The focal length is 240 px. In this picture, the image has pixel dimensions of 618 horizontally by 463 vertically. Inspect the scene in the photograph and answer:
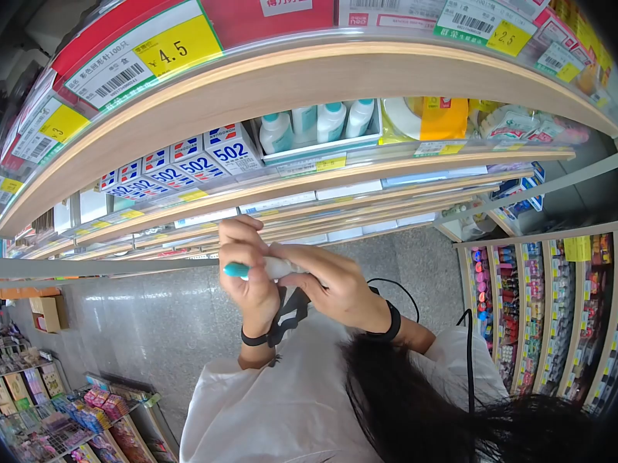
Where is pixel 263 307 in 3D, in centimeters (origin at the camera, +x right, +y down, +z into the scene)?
(-4.5, 7.7, 22.7)

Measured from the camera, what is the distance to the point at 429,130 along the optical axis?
260mm

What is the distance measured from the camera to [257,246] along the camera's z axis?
209 millimetres

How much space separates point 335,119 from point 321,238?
1.012 metres

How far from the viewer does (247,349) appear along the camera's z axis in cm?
30.0

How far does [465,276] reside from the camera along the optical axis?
1.268 metres

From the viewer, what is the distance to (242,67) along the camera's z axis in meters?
0.090

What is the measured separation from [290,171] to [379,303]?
0.189 m

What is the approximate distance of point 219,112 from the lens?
0.118 m

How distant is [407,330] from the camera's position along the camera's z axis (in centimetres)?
29.5

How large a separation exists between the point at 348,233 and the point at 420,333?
0.956 metres

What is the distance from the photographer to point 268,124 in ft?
0.697

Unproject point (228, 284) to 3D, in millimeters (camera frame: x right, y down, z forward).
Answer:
(-74, 50, 208)

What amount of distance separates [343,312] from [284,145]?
0.649ft

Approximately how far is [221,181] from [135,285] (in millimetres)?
1701

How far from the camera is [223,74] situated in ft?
0.298

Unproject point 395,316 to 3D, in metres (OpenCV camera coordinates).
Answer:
(0.114, 0.111, 0.281)
